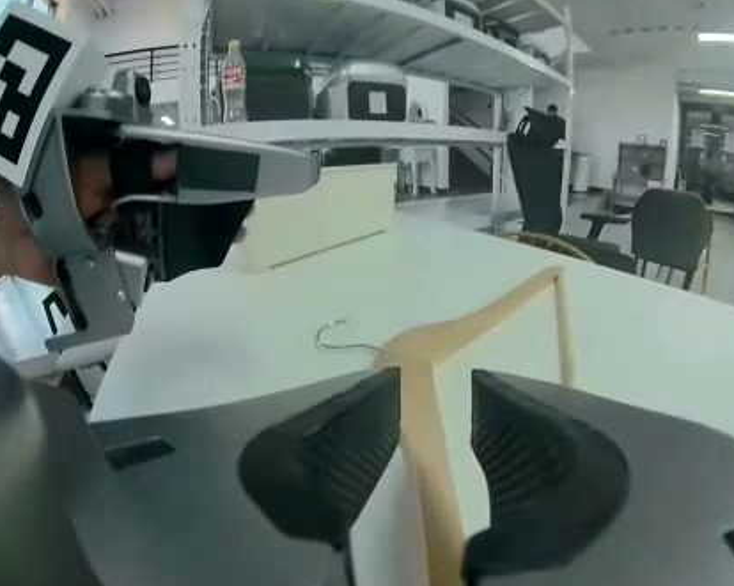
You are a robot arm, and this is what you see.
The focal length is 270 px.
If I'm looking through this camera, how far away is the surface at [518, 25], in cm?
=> approx. 99.0 cm
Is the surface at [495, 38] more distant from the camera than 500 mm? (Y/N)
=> Y
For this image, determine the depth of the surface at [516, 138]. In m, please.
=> approx. 0.839 m
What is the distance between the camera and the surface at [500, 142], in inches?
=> approx. 36.9 in
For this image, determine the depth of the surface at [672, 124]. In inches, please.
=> approx. 73.1 in
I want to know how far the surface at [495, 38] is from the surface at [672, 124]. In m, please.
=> approx. 4.393 m
